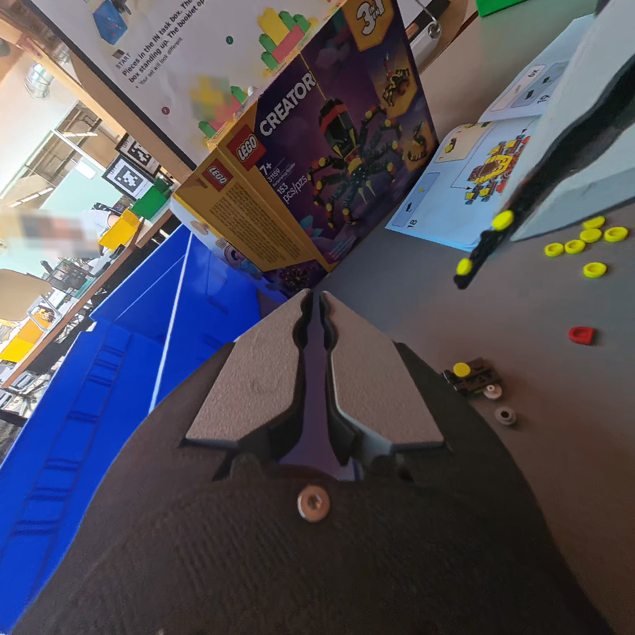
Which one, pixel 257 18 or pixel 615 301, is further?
pixel 257 18

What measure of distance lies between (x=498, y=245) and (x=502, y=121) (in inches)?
4.42

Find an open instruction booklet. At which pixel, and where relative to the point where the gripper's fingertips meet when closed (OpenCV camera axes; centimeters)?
(457,178), offset (11.2, -9.6, 6.0)

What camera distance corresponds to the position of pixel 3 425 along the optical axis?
892mm

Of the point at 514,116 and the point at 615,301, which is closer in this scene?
the point at 615,301

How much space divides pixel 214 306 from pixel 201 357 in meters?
0.060

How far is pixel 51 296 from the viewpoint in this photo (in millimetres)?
1793

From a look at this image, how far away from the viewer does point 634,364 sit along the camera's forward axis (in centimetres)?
11.1

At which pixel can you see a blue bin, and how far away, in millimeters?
(144,343), 381 millimeters

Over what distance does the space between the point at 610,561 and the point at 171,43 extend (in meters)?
0.428

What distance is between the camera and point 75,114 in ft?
15.911

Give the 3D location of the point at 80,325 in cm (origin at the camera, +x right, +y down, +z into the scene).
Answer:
(-151.5, 5.2, 170.1)

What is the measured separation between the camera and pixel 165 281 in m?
0.343

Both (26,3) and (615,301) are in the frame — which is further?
(26,3)

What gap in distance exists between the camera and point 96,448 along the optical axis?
0.264 meters

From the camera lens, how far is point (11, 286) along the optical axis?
142.1cm

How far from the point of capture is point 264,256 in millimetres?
231

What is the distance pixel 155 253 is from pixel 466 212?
1.081 ft

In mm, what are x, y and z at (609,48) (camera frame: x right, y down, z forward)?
(92, -85, 84)
